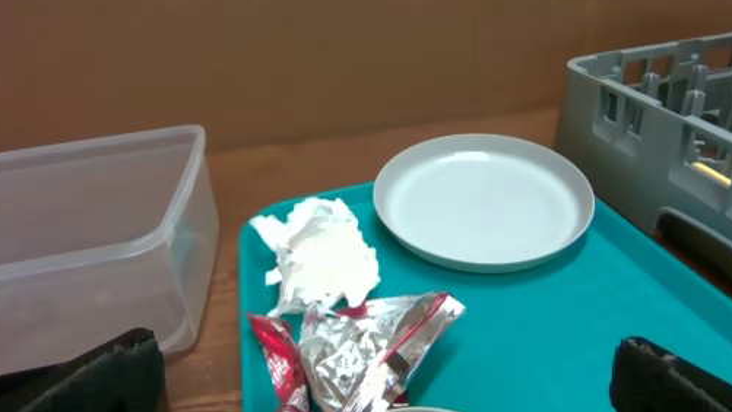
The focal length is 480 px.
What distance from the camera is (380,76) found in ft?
1.94

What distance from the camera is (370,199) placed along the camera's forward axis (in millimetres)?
463

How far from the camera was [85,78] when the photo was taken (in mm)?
567

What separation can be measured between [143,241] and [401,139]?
374 millimetres

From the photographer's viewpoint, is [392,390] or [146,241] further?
[146,241]

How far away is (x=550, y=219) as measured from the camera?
0.40 m

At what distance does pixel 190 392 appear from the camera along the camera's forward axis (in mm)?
306

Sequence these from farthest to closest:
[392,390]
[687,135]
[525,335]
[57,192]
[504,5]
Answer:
1. [504,5]
2. [57,192]
3. [687,135]
4. [525,335]
5. [392,390]

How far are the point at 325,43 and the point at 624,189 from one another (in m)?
0.37

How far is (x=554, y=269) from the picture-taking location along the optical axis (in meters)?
0.36

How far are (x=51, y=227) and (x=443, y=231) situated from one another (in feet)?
1.14

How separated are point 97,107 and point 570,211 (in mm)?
550

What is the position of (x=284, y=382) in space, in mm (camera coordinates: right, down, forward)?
(-47, 102, 281)

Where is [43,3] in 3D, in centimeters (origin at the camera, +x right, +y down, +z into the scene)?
(-35.3, -22.2, 52.5)

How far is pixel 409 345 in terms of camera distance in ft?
0.89

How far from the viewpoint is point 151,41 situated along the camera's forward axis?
1.810ft

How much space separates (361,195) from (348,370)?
22.2 cm

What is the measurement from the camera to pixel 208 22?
54.5 centimetres

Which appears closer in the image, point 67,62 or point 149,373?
point 149,373

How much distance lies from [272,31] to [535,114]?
350mm

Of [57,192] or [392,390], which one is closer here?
[392,390]

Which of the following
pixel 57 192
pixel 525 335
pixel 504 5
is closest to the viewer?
pixel 525 335

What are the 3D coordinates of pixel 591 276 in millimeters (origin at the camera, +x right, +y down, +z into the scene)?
(168, 53, 346)
